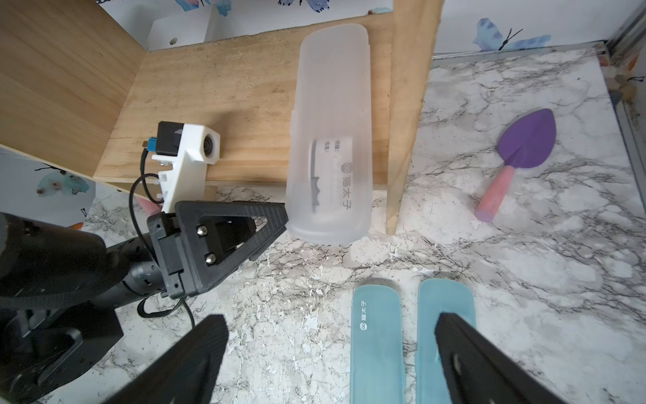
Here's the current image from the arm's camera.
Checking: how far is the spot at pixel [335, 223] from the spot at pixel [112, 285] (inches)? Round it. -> about 7 in
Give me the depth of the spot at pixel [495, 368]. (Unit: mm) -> about 67 mm
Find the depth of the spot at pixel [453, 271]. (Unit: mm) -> about 354 mm
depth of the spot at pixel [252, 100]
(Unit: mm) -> about 264 mm
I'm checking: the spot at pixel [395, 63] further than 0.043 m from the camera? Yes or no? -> yes
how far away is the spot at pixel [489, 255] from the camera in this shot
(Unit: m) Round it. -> about 0.35 m
